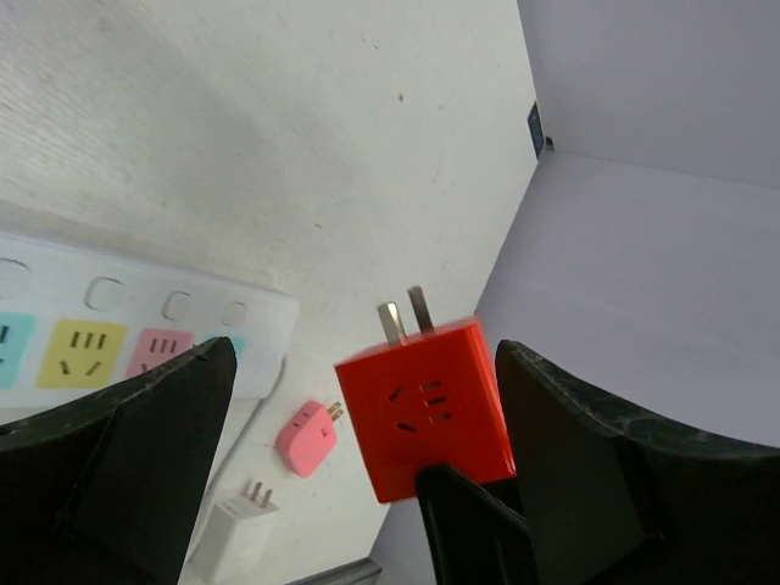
Relative position in the image: is the pink plug right or left of the white power strip? Format: JSON

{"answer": "right"}

From the white power strip, is the pink plug down or up in the frame? Format: JSON

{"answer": "down"}

Does the white power strip have to move farther from or closer to the camera to get to the pink plug? Format: JSON

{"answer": "farther"}

